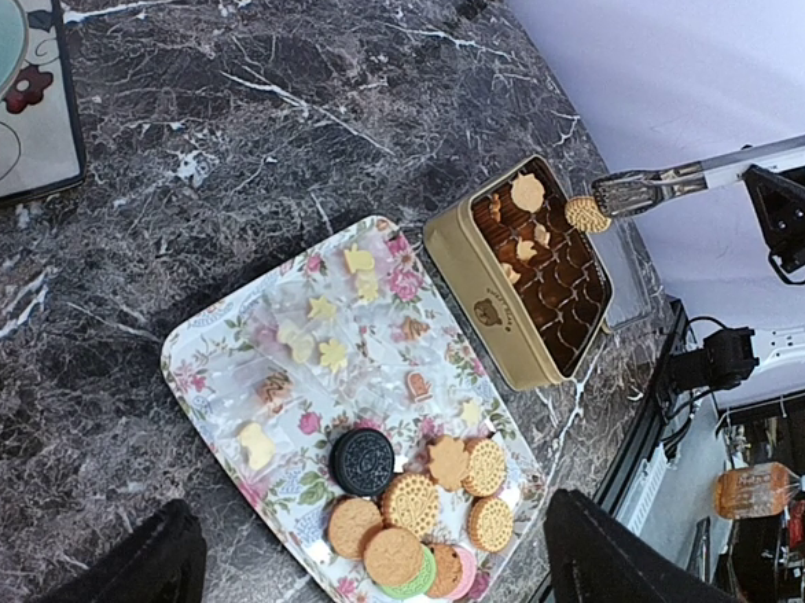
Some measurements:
- Suppose the arm on whichever side of the frame is closer handles the gold tin at (537, 324). Is that the left-side arm?
[A] yes
[B] no
- B
- If this photo were mirrored left to right, would the gold tin at (537, 324) end up on the left half?
[A] no
[B] yes
- B
- If this image were rotated 180 degrees, which side of the gripper would the golden cookie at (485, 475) be on, right or left?
[A] right
[B] left
- B
